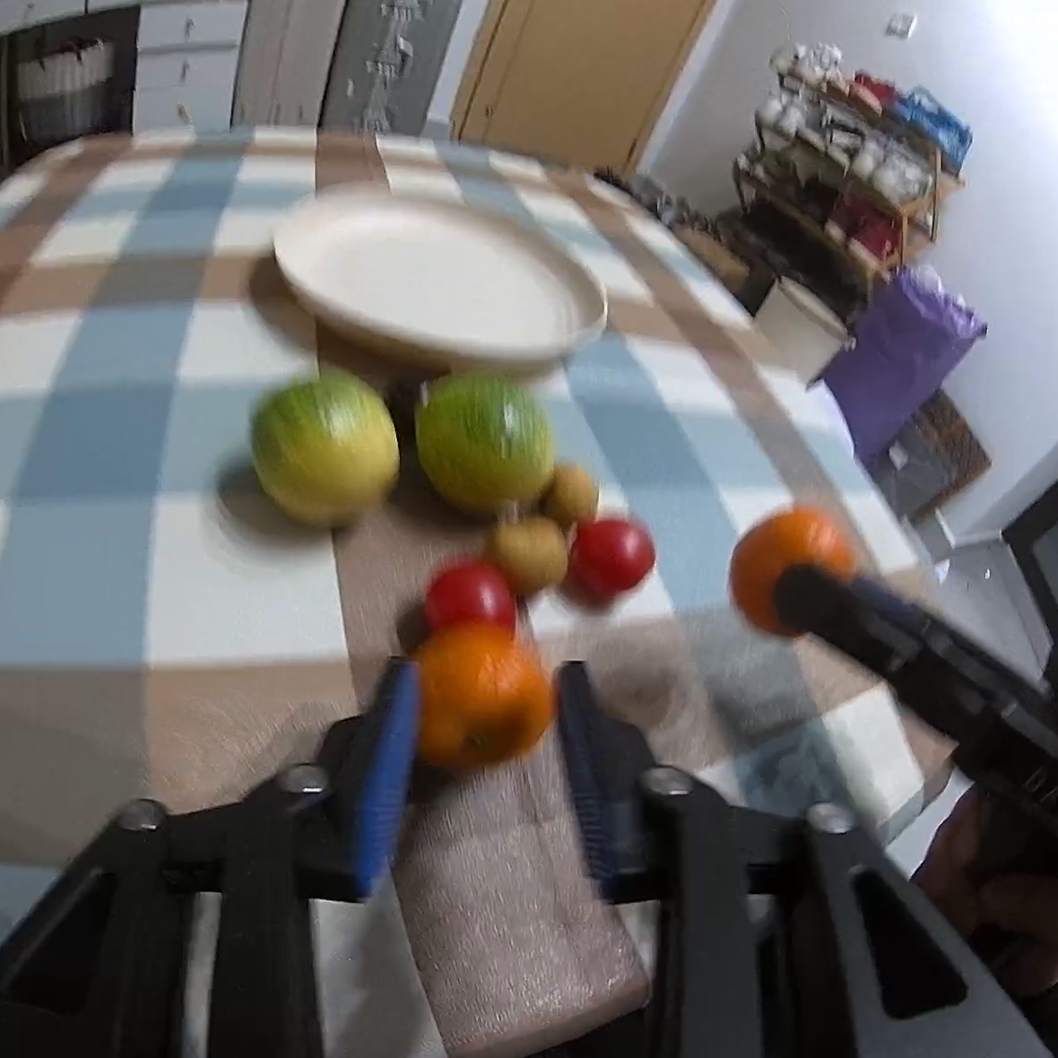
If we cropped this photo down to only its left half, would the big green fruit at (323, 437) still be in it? yes
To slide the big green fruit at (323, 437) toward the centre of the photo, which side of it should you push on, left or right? left
